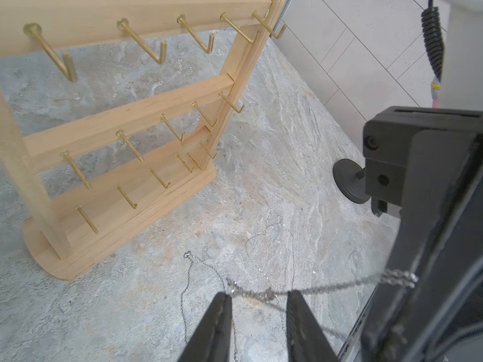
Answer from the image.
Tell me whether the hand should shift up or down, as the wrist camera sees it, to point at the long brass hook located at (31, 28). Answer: Up
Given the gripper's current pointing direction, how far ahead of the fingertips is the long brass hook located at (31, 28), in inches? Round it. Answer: Approximately 2 inches
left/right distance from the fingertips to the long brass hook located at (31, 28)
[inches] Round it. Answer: Left: 4 inches
